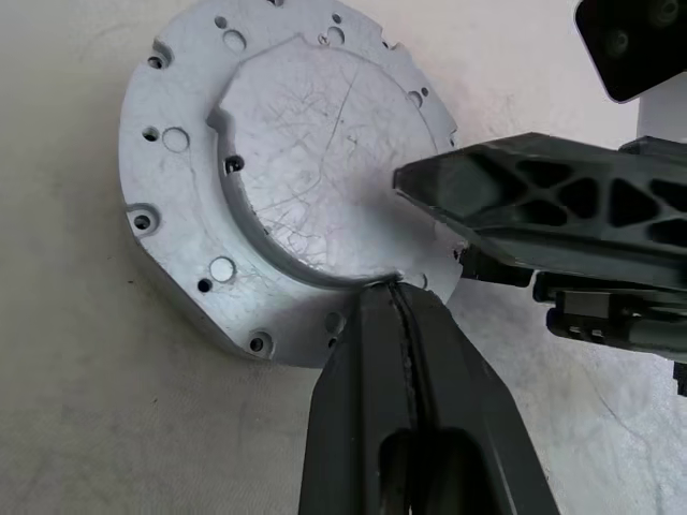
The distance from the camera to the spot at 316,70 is 10.1 cm.
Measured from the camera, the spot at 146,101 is 8.3 cm away.
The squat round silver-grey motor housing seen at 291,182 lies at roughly 9.2 cm from the camera.
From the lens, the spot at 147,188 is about 8.0 cm away.
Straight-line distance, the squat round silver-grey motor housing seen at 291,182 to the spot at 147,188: 2.9 cm.
